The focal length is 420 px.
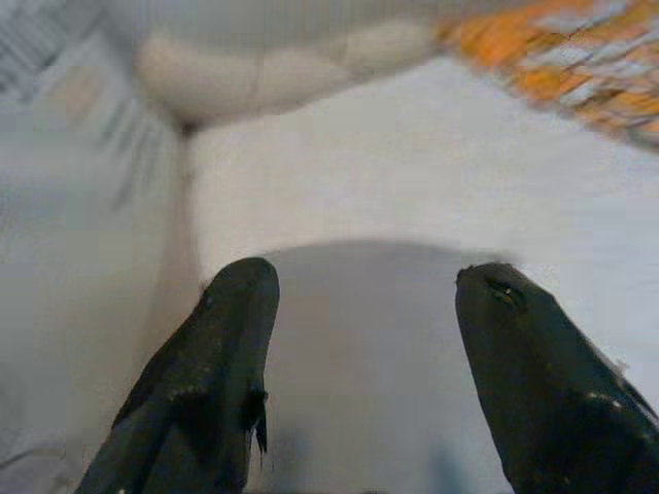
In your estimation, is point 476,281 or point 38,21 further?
point 38,21

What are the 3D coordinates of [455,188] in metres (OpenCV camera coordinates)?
(0.170, -0.084, 0.582)

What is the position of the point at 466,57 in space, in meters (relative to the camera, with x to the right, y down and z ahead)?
(0.323, -0.465, 1.010)

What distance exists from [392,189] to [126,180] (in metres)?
0.346

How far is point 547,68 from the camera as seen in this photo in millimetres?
844

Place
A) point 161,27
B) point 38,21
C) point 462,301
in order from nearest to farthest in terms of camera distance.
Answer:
point 462,301
point 38,21
point 161,27

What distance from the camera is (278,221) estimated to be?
0.589 m

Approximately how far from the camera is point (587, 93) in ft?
2.369

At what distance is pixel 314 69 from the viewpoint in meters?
0.963

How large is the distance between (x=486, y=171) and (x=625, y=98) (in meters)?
0.298

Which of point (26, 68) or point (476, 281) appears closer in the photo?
point (476, 281)

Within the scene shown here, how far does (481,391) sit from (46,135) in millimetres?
425

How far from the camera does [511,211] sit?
52.0cm

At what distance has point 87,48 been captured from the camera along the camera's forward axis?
1.839ft

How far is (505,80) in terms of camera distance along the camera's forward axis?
2.794ft

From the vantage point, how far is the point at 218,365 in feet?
0.206

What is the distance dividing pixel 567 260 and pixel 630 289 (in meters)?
0.061

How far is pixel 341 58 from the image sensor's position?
99.3 cm

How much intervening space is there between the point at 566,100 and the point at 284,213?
530 millimetres

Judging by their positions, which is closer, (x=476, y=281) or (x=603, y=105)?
(x=476, y=281)

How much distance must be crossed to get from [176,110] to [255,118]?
0.168 metres

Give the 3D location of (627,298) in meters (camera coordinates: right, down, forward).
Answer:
(0.271, 0.045, 0.385)

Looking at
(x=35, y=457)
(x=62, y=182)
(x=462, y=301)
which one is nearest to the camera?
(x=462, y=301)
